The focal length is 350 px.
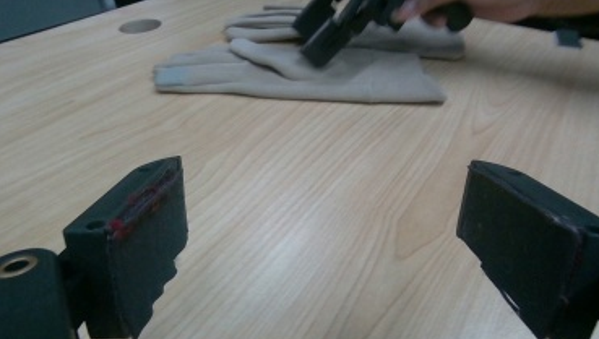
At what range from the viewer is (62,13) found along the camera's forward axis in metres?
1.349

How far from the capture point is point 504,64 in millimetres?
336

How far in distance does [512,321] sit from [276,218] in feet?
0.388

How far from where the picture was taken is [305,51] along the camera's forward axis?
29.1 cm

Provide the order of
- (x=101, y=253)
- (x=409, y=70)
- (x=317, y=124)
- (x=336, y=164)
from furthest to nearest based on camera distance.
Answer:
(x=409, y=70)
(x=317, y=124)
(x=336, y=164)
(x=101, y=253)

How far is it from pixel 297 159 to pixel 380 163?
54 mm

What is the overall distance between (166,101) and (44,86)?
12.1cm

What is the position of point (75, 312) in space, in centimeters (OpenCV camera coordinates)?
(-4.2, 2.7, 6.5)

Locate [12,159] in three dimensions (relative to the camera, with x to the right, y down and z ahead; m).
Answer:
(-0.195, -0.007, 0.232)

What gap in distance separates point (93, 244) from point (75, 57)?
371 mm

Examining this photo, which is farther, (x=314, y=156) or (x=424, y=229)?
(x=314, y=156)

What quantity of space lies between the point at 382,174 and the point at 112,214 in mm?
177

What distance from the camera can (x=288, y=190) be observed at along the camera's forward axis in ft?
0.693

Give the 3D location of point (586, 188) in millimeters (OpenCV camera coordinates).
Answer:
(170, 11, 212)

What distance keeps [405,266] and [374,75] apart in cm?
19.0

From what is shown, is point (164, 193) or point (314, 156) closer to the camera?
point (164, 193)

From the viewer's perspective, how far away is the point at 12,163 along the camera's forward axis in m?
0.230

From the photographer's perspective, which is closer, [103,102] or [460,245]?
[460,245]

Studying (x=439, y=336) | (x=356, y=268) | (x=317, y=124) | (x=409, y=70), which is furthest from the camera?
(x=409, y=70)

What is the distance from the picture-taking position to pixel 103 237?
0.063m

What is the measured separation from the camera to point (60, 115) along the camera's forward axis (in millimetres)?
273

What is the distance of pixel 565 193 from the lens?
20.8cm

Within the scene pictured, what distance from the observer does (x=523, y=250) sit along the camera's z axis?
78mm
